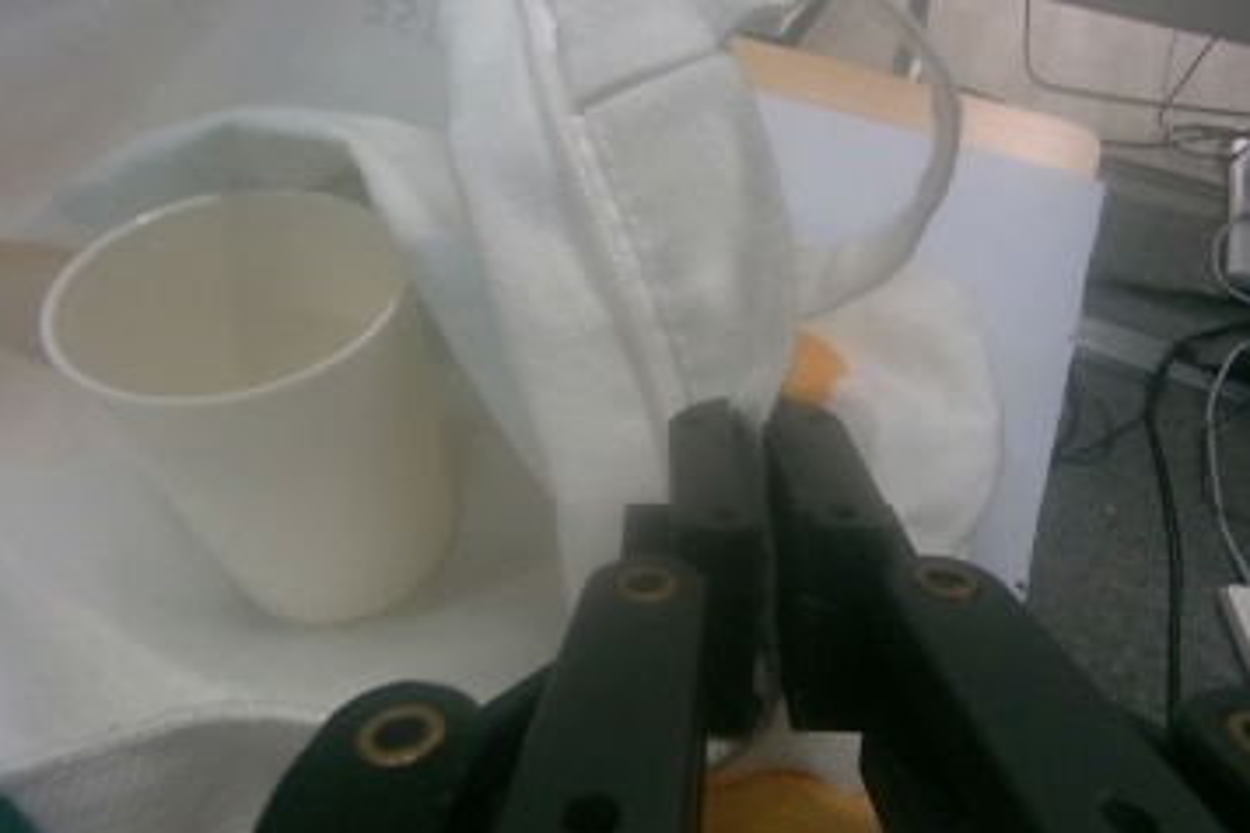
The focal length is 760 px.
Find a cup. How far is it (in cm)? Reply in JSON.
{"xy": [232, 316], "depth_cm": 19.1}
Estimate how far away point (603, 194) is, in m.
0.101
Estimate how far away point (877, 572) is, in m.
0.077
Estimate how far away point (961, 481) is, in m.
0.233
